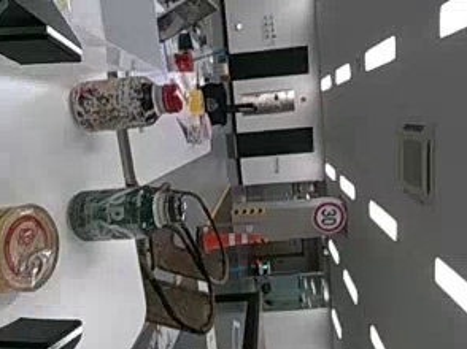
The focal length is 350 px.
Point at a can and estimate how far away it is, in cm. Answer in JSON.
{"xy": [11, 240], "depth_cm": 27.9}
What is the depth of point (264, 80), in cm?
817.3
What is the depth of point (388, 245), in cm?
455.5
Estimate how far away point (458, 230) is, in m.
2.978
